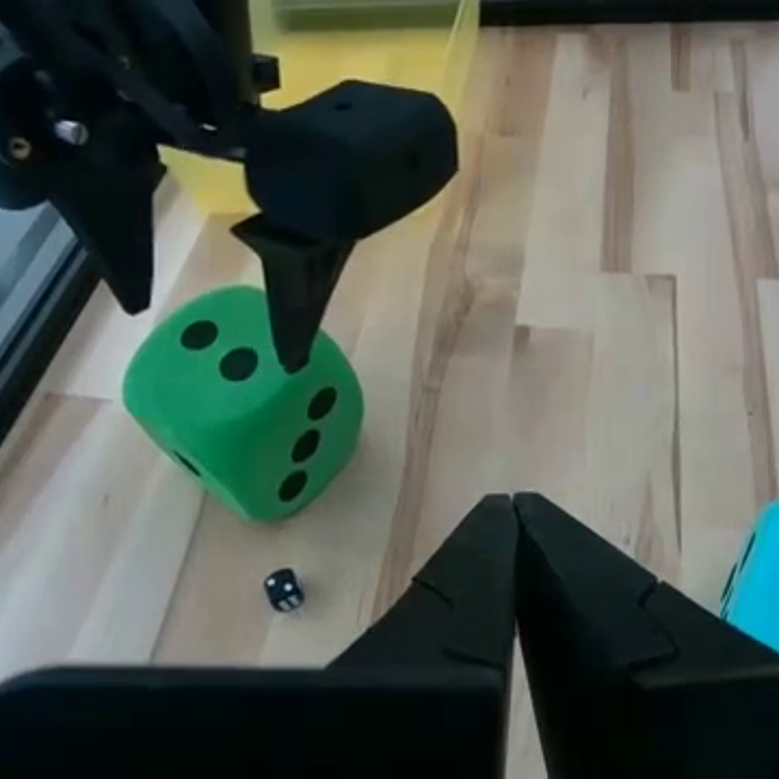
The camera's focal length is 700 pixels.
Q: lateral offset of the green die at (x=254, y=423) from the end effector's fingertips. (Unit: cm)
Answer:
left 8.9
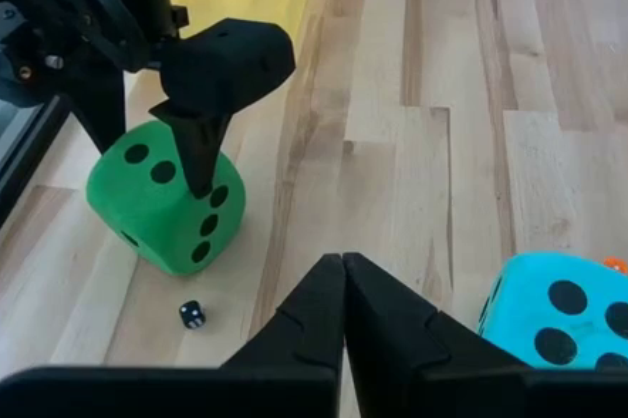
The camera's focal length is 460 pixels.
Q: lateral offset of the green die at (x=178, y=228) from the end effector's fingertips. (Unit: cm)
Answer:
left 8.8
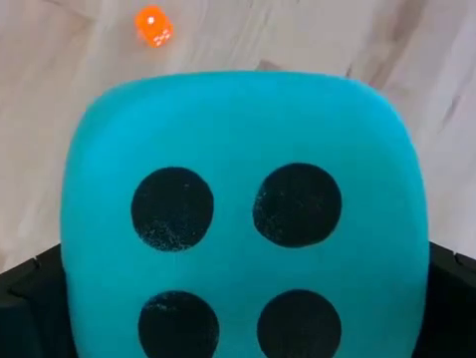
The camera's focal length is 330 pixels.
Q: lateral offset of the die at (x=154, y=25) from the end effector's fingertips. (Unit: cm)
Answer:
left 3.9
